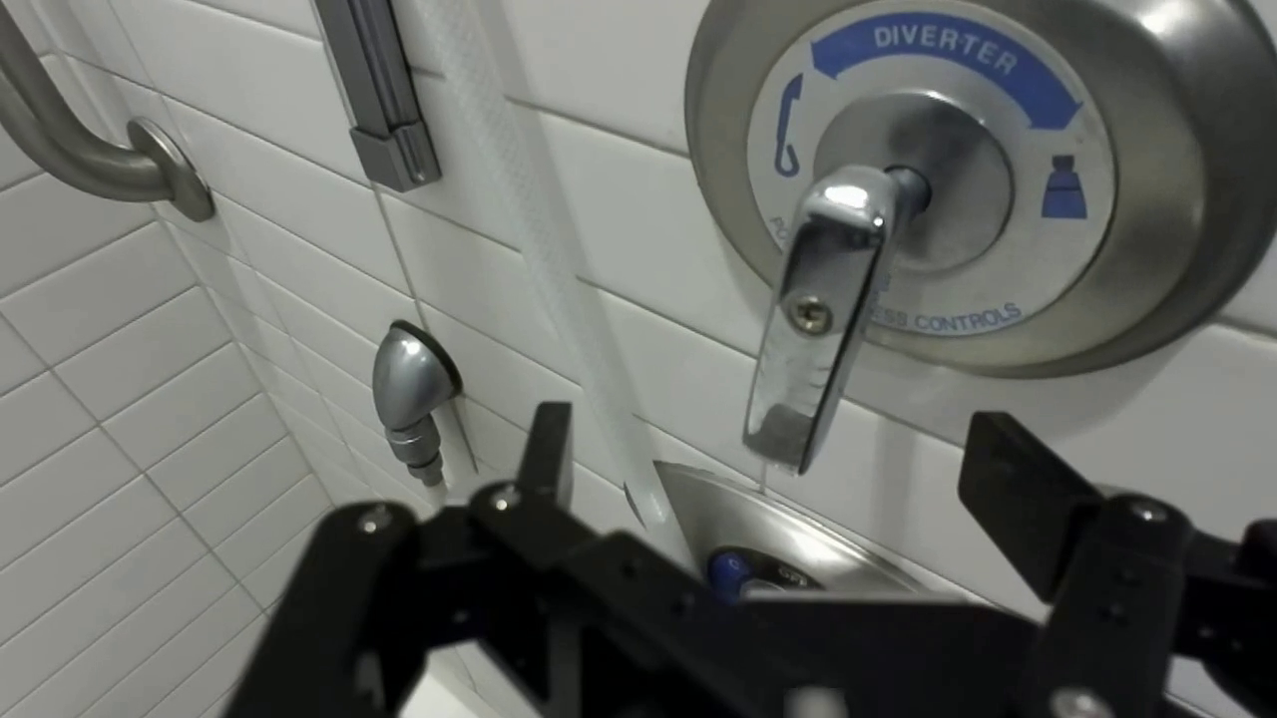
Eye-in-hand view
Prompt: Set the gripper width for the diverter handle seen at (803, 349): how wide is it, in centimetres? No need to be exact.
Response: About 2 cm.

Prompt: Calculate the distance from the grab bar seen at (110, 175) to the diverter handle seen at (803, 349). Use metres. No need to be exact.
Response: About 0.54 m.

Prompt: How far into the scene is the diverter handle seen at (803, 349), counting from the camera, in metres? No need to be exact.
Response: About 0.16 m.

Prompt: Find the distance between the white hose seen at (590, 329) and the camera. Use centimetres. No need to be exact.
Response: About 32 cm.

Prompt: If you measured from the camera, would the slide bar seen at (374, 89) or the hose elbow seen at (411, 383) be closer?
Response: The slide bar.

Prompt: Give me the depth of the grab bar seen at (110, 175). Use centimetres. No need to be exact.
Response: About 50 cm.

